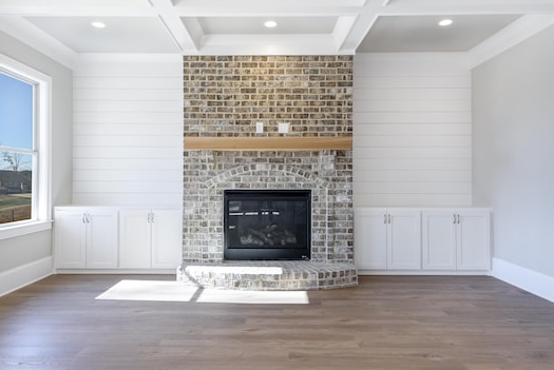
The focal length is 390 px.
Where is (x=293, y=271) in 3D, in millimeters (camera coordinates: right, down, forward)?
(179, 929, 4217)

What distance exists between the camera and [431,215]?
4818 mm

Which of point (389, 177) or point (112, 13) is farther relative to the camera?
point (389, 177)

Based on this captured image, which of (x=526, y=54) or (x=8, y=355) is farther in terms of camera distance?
(x=526, y=54)

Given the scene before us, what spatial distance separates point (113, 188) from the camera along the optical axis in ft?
16.8

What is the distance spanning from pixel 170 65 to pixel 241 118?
134 centimetres

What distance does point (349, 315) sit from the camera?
11.1ft

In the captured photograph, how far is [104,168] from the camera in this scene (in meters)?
5.11

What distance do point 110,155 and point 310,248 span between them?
9.47 ft

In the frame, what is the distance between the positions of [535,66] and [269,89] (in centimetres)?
279

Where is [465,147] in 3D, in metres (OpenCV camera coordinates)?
(2.51, -0.51, 5.26)

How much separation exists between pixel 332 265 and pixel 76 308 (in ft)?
8.79

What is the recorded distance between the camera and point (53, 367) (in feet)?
7.82

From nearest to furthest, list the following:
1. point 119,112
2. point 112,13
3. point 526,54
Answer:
point 112,13 → point 526,54 → point 119,112

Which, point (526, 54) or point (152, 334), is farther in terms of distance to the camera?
point (526, 54)

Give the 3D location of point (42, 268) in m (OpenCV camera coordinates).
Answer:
(-2.75, 0.98, 4.51)

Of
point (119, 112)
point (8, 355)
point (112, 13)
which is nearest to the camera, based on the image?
point (8, 355)

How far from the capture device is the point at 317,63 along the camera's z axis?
4672mm

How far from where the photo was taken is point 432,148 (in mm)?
5244

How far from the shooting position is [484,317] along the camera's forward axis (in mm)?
3385

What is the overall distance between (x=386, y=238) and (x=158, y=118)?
3.31 metres

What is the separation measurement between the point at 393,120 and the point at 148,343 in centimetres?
401

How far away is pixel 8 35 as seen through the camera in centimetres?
388
